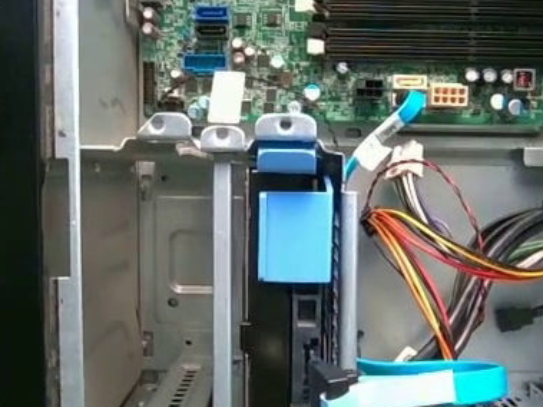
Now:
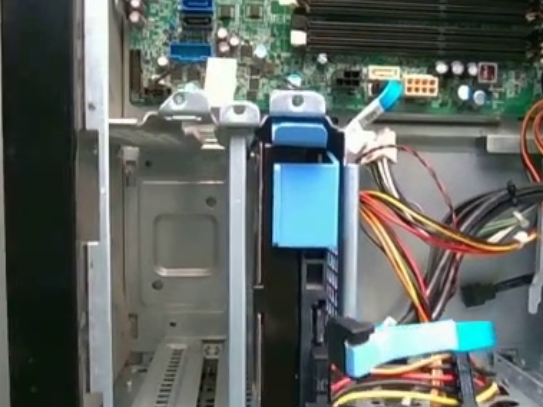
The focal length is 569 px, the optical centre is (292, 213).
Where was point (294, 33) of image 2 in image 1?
[311, 42]
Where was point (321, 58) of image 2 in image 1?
[341, 67]
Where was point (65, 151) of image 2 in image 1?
[31, 182]
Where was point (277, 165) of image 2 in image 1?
[262, 194]
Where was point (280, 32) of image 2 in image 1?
[298, 40]
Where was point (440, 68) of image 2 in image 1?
[470, 75]
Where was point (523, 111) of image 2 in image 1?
out of view
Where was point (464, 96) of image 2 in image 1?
[498, 105]
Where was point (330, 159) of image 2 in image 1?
[325, 186]
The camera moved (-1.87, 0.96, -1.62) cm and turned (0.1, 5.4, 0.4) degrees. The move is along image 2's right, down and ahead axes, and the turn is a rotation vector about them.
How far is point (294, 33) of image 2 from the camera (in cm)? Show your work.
Same point in image 1: (311, 42)
Lens distortion: small
With the camera's turn undone = (311, 42) rotated by (-0.1, -5.4, -0.4) degrees = (256, 43)
Shift in x = 256 - 294 = -38 px
Pixels from centre = 256 - 292 = -36 px
Depth = (focal length * move right - pixels from centre * move ahead) / shift = (569 * (-1.87) - (-36) * (-1.62)) / (-38) = (-1064.03 - 58.32) / (-38) = -1122.35 / (-38) = 29.5 cm
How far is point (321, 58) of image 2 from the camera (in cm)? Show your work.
Same point in image 1: (341, 67)
Lens distortion: small
With the camera's turn undone = (341, 67) rotated by (-0.1, -5.4, -0.4) degrees = (286, 68)
Shift in x = 286 - 321 = -35 px
Pixels from centre = 286 - 292 = -6 px
Depth = (focal length * move right - pixels from centre * move ahead) / shift = (569 * (-1.87) - (-6) * (-1.62)) / (-35) = (-1064.03 - 9.72) / (-35) = -1073.75 / (-35) = 30.7 cm
